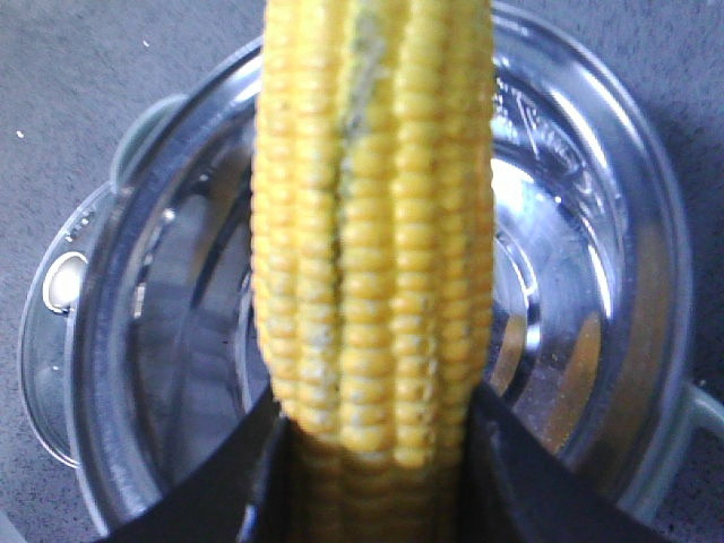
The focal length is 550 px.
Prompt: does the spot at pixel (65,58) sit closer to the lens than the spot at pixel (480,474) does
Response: no

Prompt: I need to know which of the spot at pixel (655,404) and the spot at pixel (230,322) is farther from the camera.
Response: Of the two, the spot at pixel (655,404) and the spot at pixel (230,322), the farther is the spot at pixel (230,322).

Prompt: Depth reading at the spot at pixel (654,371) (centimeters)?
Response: Looking through the camera, the spot at pixel (654,371) is about 14.4 cm away.

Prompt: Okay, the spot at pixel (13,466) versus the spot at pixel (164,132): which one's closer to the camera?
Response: Between the spot at pixel (164,132) and the spot at pixel (13,466), the nearer to the camera turns out to be the spot at pixel (164,132).

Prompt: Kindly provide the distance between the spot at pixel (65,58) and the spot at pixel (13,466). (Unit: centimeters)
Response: The Euclidean distance from the spot at pixel (65,58) to the spot at pixel (13,466) measures 38.6 cm.

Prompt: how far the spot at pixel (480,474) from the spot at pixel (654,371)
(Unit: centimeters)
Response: The distance separating the spot at pixel (480,474) and the spot at pixel (654,371) is roughly 8.7 cm.

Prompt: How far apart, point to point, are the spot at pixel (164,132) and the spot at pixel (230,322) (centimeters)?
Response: The vector from the spot at pixel (164,132) to the spot at pixel (230,322) has a length of 9.8 cm.

